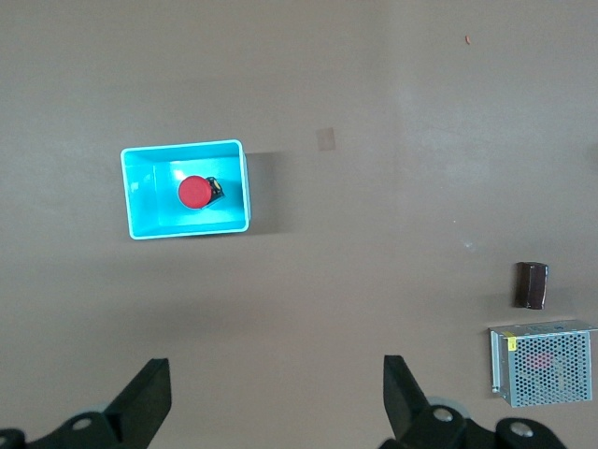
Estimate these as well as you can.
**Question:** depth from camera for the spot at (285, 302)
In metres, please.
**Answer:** 0.517 m

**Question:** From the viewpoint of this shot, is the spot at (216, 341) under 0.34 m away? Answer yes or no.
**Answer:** No

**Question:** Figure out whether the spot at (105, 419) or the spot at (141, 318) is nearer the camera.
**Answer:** The spot at (105, 419)

